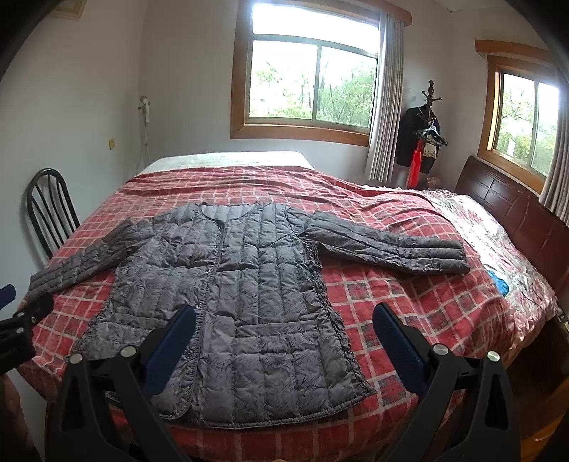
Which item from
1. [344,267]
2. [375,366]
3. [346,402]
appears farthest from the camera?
[344,267]

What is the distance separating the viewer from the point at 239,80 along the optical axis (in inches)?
62.86

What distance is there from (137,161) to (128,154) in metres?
0.149

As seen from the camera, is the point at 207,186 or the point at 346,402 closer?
the point at 346,402

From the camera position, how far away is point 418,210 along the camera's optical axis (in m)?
0.635

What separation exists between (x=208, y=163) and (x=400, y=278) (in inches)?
41.97

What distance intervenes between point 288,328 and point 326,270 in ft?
0.566

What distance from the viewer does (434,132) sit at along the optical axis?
166.1 cm

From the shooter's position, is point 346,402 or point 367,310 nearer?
point 346,402

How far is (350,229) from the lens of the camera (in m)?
0.553

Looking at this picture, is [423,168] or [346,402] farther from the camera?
[423,168]

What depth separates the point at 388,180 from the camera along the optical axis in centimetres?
218.6

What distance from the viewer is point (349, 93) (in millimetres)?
1830

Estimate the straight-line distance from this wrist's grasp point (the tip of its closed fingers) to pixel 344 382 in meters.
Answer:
0.188

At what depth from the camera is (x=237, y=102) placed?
1.723m

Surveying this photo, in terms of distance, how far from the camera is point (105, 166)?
120.3 centimetres

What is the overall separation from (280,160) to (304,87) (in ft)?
4.152

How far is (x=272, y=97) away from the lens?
181.0 centimetres

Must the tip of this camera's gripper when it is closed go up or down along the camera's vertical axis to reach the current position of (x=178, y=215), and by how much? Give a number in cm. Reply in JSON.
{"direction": "up", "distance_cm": 10.7}

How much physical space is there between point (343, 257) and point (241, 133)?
1.866 meters

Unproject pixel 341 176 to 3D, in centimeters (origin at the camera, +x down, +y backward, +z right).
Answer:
(-70.4, -224.7, 61.2)

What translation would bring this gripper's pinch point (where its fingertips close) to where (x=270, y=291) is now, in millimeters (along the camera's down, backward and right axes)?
(50, -233, -25)

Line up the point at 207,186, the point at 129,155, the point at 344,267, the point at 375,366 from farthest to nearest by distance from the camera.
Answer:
the point at 129,155 > the point at 207,186 > the point at 344,267 > the point at 375,366

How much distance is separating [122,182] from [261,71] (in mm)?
1644

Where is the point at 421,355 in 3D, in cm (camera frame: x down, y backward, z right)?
(4.7, -6.7, 5.6)

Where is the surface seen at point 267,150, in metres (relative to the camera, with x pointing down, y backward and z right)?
(-0.895, -2.027, -0.176)

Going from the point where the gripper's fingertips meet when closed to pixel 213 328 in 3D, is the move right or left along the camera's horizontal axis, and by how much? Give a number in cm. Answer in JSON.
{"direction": "left", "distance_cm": 10.6}
